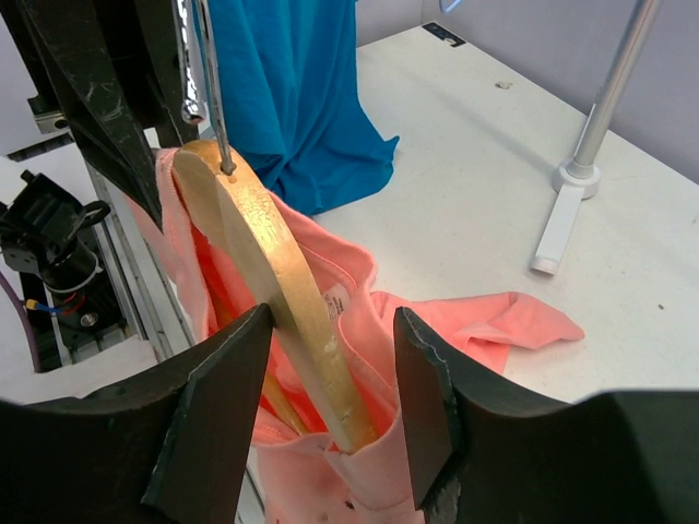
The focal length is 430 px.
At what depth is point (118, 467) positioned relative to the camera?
56mm

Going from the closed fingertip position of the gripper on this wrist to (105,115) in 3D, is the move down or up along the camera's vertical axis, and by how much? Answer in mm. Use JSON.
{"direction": "up", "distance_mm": 82}

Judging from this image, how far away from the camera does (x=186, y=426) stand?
0.251ft

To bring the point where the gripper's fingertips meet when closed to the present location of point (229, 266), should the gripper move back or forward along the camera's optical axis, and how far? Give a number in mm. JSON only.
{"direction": "forward", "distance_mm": 32}

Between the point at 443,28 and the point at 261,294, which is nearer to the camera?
the point at 261,294

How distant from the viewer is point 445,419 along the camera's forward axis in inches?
3.20

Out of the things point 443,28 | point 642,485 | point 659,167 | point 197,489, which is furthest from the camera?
point 443,28

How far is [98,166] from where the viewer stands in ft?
0.726

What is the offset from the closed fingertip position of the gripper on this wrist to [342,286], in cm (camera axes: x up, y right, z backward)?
(0.8, 0.3, -4.6)

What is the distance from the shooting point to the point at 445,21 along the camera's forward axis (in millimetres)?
898

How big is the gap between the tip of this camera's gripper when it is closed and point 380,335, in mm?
29

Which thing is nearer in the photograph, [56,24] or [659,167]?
[56,24]

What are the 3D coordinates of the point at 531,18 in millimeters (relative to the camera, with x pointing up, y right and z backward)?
(432, 313, -730)

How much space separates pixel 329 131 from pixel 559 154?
1.180ft

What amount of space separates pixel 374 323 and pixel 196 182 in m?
0.087

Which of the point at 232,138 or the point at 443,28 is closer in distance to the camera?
the point at 232,138

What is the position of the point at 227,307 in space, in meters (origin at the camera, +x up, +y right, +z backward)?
(-0.018, -0.057, -0.200)

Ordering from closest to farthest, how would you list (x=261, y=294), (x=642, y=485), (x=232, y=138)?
(x=642, y=485)
(x=261, y=294)
(x=232, y=138)

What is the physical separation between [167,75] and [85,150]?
0.222 ft

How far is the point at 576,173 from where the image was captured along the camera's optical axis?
0.582 m

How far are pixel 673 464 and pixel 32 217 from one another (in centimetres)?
53.5

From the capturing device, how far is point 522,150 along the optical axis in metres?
0.665

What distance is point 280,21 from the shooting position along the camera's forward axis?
0.411 meters

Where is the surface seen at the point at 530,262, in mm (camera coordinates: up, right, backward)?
(7, 228, -539)

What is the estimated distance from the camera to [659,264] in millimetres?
528

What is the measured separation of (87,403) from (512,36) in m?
0.909

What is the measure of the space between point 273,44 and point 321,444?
15.16 inches
